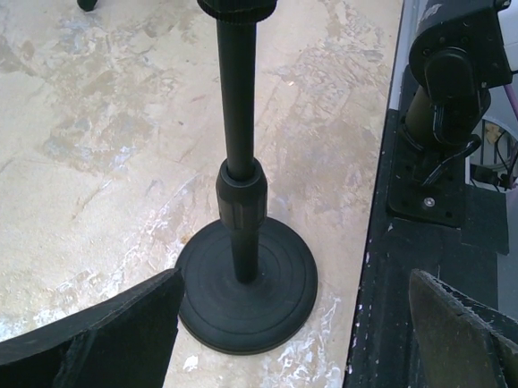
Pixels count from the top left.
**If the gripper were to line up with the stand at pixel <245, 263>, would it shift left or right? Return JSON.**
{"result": "left"}

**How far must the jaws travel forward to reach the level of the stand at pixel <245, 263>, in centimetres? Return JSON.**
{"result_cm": 6.5}

